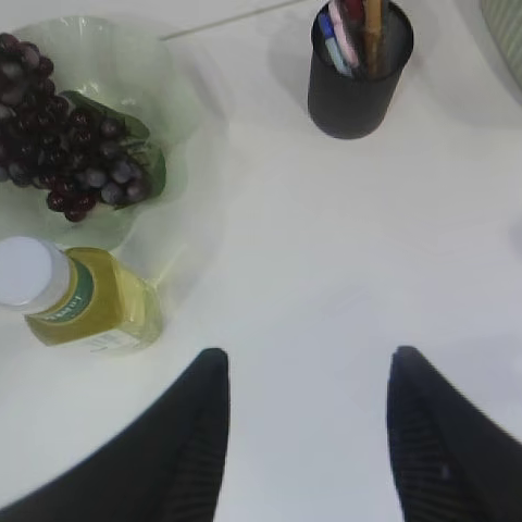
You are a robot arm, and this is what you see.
pre-approach end effector alignment for the pen holder at x=348, y=108 (inches; count left and down as positive): -1.5, -0.7
the bottle at x=79, y=301 left-right offset from the jaws (inches; count left as positive): 5.3
camera depth of the pen holder at x=348, y=108 (inches): 18.2
